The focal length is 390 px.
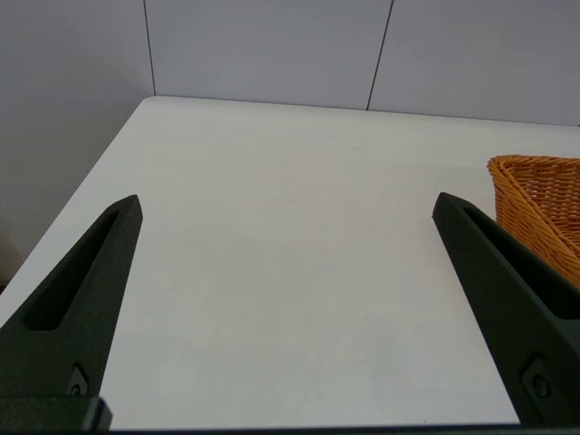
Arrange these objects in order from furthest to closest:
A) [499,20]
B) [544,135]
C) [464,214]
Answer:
[544,135]
[499,20]
[464,214]

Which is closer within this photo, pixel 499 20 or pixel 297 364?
pixel 297 364

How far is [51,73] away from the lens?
62.7cm

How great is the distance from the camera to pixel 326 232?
42.2cm

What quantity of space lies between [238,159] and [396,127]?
281mm

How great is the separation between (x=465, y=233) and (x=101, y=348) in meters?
0.095

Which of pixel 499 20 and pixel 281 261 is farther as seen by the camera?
pixel 499 20

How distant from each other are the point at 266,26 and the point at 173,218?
353 mm

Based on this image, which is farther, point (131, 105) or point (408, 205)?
point (131, 105)

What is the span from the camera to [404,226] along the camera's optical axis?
449 mm

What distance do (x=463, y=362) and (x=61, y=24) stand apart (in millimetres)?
693

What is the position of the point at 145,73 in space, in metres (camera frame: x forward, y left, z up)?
(0.631, 0.238, 0.238)

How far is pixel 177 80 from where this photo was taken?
640 millimetres

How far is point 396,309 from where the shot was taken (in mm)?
355

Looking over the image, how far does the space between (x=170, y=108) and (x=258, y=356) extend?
459 mm

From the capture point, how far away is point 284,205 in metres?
0.450

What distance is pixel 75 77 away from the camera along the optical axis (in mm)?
631

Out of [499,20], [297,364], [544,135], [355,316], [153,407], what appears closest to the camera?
[153,407]

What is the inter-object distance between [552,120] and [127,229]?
81.8 cm

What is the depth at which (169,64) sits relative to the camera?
2.043 feet

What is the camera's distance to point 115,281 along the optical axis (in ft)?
0.304

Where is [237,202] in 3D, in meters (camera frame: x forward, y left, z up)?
(0.444, 0.061, 0.017)

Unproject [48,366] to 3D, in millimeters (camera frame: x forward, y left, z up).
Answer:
(63, 41, -25)
